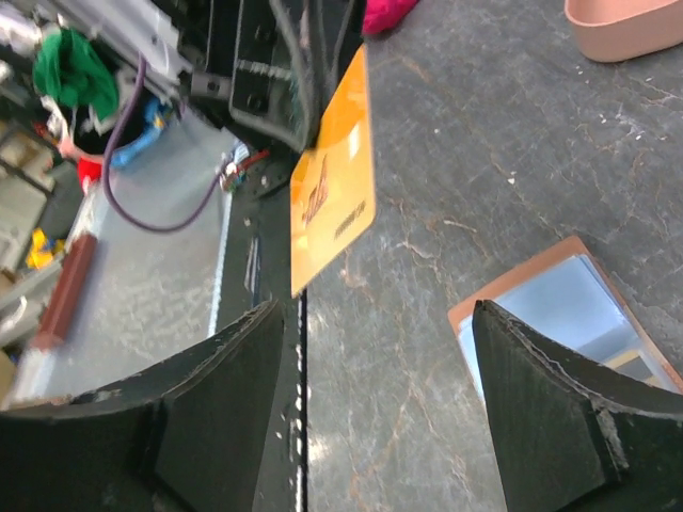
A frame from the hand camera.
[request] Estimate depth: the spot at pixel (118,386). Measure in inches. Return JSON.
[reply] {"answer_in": 3.4}
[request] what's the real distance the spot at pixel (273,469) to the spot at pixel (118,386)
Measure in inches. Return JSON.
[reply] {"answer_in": 12.4}
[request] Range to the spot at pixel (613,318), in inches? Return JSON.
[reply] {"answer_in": 9.7}
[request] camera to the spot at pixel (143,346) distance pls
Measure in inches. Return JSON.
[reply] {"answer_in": 22.4}
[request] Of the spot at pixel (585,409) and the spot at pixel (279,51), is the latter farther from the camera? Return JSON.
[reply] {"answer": true}
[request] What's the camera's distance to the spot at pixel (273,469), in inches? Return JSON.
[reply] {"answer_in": 14.4}
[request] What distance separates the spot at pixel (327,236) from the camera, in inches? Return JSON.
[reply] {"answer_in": 5.4}
